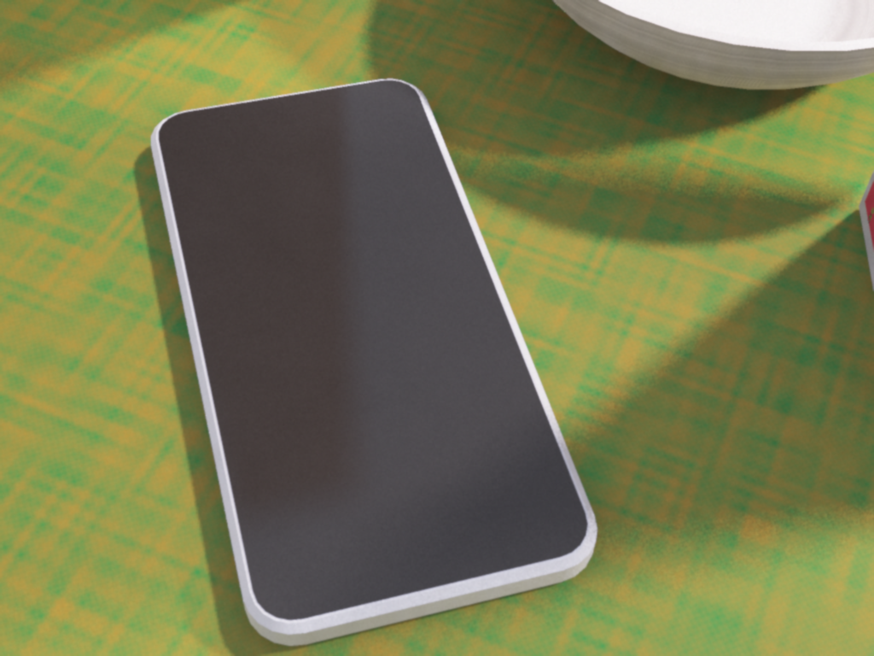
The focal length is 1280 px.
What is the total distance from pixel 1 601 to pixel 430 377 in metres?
0.096

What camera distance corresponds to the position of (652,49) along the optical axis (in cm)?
30.8

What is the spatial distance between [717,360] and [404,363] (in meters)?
0.071

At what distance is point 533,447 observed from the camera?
261 mm

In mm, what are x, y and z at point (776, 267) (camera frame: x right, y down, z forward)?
(81, -14, 304)

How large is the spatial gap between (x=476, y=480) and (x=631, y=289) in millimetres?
69

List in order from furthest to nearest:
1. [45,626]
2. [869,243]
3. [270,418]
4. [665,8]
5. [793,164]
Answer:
[665,8], [793,164], [869,243], [270,418], [45,626]

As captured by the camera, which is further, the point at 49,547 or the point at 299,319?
the point at 299,319

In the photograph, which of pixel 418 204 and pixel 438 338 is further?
pixel 418 204

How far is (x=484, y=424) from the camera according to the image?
264 millimetres

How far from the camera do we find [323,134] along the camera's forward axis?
0.316 m

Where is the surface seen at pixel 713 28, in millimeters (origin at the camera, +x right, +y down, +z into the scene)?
(76, -83, 353)

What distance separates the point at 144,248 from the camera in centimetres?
30.2

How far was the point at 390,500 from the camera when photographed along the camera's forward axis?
9.92 inches

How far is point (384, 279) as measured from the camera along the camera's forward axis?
287 mm

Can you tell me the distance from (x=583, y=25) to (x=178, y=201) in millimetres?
111

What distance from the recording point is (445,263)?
291mm
